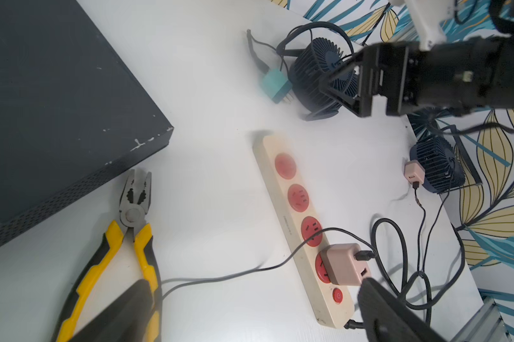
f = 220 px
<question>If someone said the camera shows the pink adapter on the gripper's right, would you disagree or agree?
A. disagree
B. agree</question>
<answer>B</answer>
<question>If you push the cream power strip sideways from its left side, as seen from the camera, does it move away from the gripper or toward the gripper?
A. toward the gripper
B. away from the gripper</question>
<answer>B</answer>
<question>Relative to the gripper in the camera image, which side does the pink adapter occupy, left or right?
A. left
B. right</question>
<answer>B</answer>
